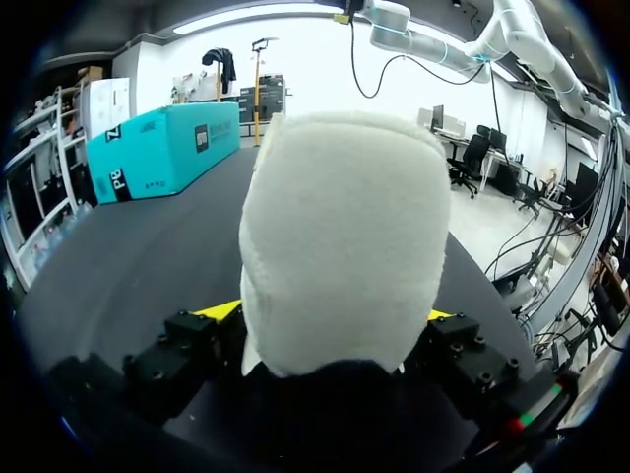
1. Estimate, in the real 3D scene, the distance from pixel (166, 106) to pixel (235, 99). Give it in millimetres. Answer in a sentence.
Going straight from pixel (166, 106) to pixel (235, 99) covers 2549 mm.
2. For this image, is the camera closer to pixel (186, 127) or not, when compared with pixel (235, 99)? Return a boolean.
true
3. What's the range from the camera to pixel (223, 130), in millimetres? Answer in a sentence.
Pixel (223, 130) appears at a camera distance of 465 mm.
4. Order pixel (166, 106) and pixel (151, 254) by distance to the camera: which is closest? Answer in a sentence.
Checking pixel (166, 106) against pixel (151, 254), the one with less depth is pixel (151, 254).
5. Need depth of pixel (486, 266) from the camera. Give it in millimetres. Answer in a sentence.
The picture puts pixel (486, 266) at a depth of 1258 mm.
